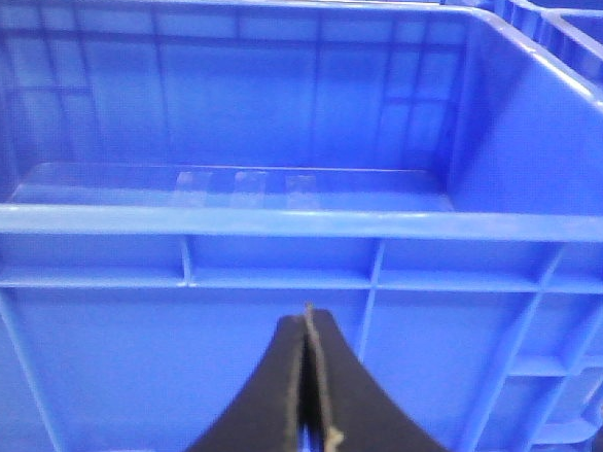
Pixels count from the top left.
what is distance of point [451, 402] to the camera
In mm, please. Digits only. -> 235
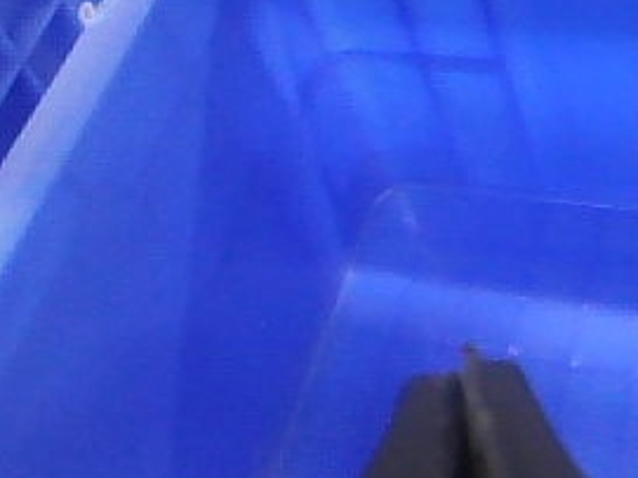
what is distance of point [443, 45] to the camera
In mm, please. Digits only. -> 352
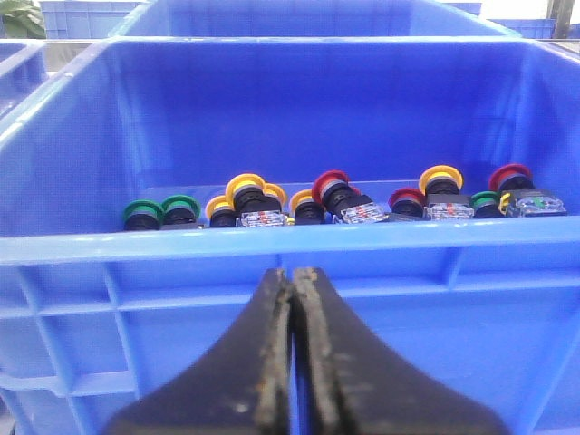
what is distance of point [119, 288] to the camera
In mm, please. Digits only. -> 168
